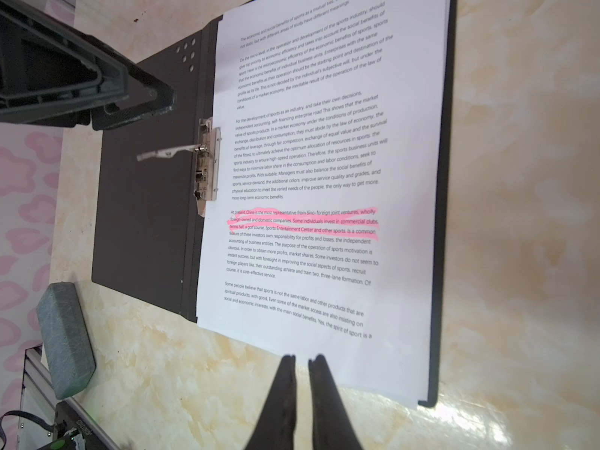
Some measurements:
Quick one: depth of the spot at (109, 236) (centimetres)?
about 38.1 centimetres
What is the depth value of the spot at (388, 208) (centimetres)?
about 16.9 centimetres
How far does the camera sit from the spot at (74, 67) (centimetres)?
about 16.6 centimetres
